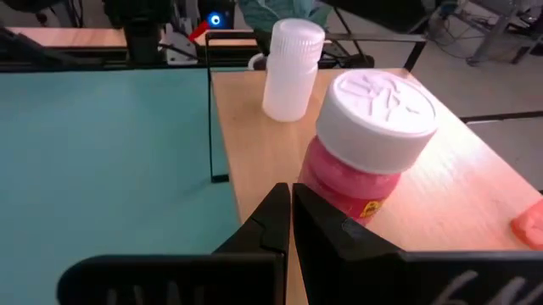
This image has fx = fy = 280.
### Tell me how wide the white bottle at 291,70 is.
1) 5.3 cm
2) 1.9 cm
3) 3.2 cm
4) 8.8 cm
3

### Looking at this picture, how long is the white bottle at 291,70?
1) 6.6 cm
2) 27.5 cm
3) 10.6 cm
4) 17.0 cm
1

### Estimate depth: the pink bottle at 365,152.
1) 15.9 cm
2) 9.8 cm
2

